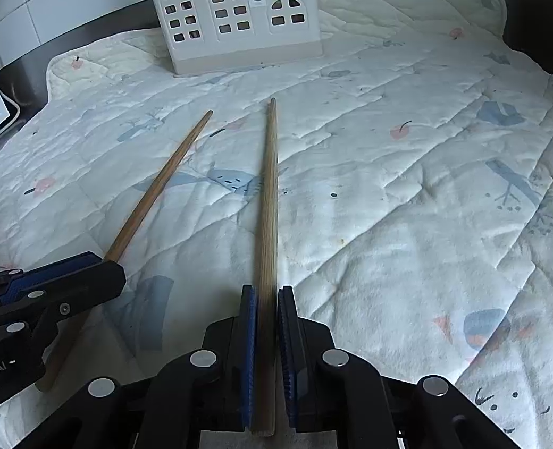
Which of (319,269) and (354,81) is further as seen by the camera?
(354,81)

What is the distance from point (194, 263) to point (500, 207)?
15.7 cm

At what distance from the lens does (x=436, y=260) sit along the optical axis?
129 mm

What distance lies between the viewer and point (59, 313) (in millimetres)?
106

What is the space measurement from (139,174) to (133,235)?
64 mm

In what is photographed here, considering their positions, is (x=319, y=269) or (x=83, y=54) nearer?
(x=319, y=269)

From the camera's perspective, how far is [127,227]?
173 mm

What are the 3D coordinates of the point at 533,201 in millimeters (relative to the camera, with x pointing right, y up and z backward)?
(142, 11, -139)

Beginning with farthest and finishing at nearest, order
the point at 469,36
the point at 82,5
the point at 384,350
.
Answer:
the point at 82,5, the point at 469,36, the point at 384,350

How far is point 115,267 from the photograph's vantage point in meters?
0.138

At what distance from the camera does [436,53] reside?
0.320 meters

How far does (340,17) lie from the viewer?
388 millimetres

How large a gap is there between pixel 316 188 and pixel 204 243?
65mm

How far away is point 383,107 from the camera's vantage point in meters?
0.232

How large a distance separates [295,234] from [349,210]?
3.0cm

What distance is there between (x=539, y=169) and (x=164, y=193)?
23.9 centimetres

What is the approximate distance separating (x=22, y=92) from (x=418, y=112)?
0.754 metres

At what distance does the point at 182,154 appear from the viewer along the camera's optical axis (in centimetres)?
22.0

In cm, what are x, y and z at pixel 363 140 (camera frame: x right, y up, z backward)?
(5.7, 5.4, -20.1)

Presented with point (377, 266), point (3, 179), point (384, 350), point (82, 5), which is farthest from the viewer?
point (82, 5)

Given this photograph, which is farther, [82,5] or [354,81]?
[82,5]

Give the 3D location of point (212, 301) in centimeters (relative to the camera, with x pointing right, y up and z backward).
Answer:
(-2.7, -3.2, -13.2)

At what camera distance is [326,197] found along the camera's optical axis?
167 millimetres
